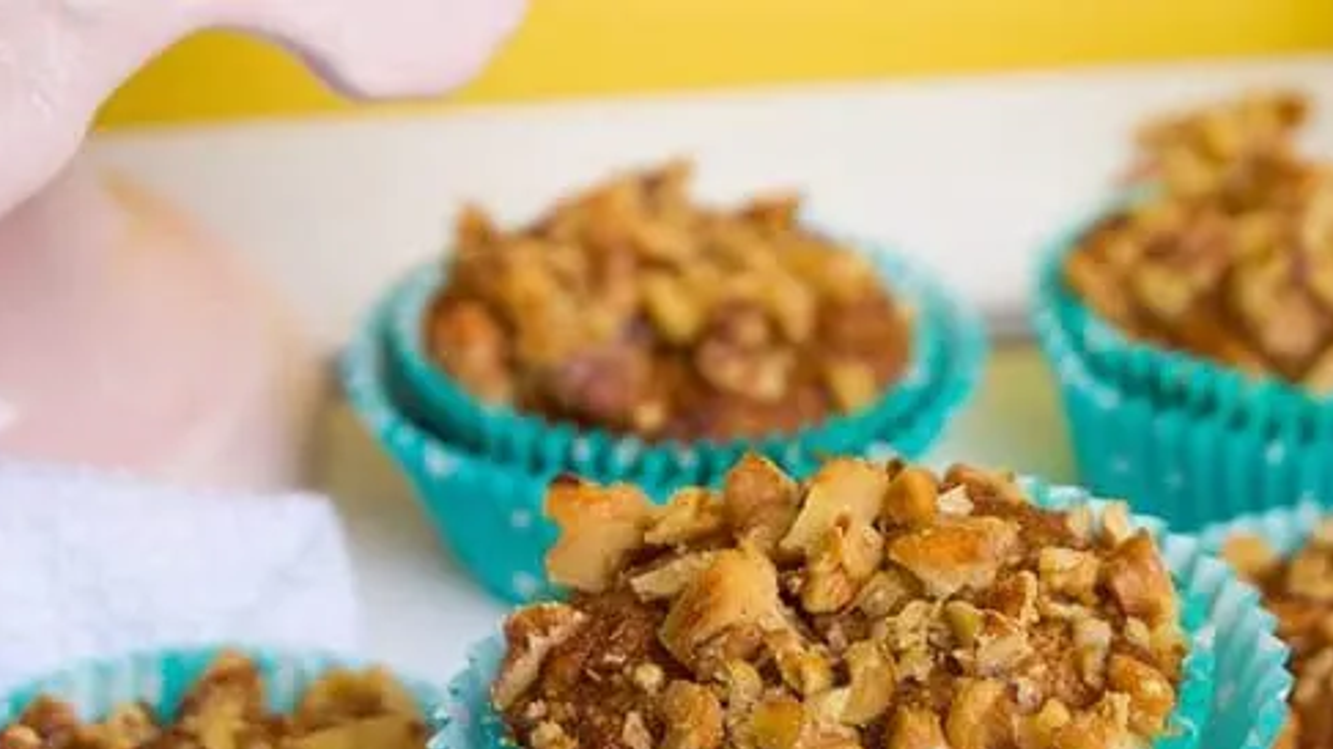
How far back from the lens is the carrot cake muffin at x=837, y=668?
34.7 centimeters
